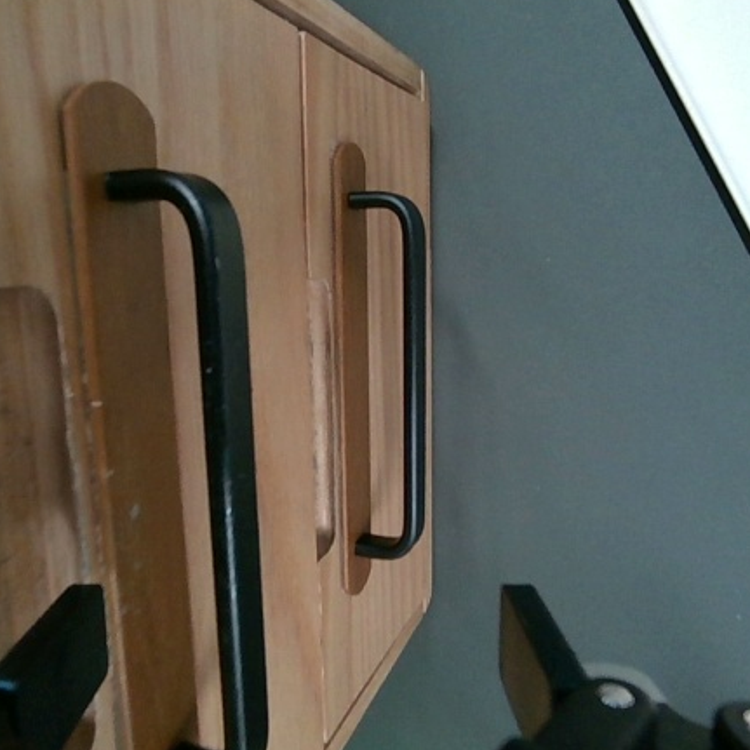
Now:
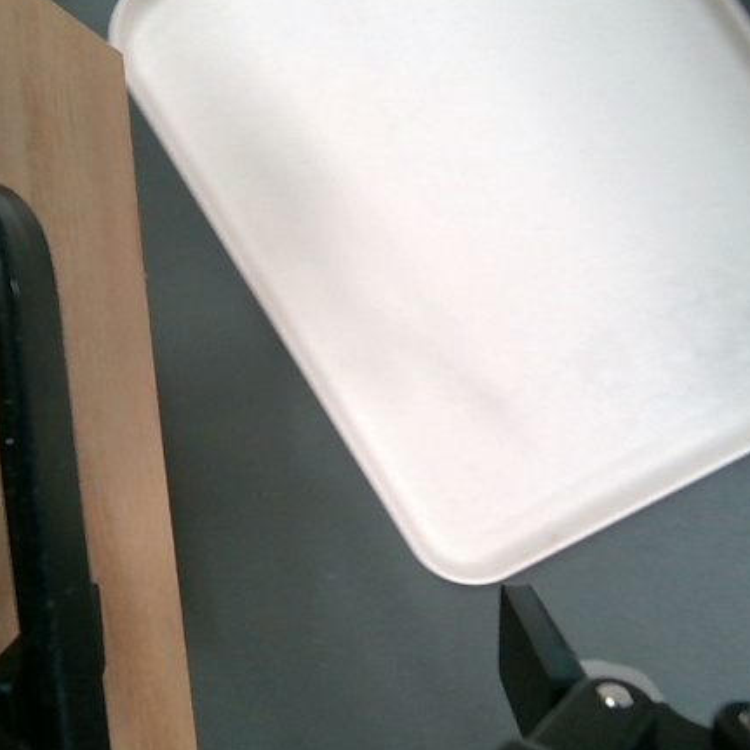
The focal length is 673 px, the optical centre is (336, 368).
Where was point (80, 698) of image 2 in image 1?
on the gripper
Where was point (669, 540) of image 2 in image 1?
out of view
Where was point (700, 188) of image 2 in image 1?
out of view
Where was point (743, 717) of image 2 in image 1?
on the gripper
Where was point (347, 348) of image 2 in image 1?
out of view
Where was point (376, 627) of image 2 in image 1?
out of view
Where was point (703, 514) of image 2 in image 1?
out of view
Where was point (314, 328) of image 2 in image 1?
out of view
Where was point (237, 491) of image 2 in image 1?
[670, 426]
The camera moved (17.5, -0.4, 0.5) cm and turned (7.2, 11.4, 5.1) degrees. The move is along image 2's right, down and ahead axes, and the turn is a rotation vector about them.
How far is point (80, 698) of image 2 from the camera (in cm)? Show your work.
Same point in image 1: it moves with the camera, so can't triangulate
Depth by eye ≈ 11.6 cm
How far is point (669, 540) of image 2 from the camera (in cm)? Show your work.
Same point in image 1: out of view, so can't triangulate
Depth by eye ≈ 34.5 cm
